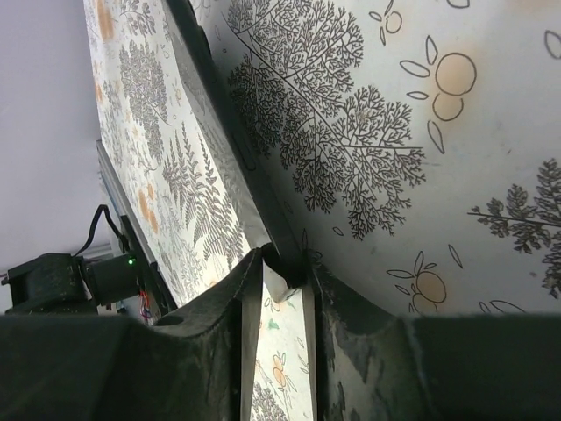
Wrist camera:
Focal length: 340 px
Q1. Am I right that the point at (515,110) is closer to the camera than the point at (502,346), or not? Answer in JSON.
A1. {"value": false}

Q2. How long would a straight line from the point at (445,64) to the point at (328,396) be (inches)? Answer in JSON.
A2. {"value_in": 3.2}

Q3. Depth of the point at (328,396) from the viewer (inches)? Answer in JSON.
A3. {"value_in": 2.5}

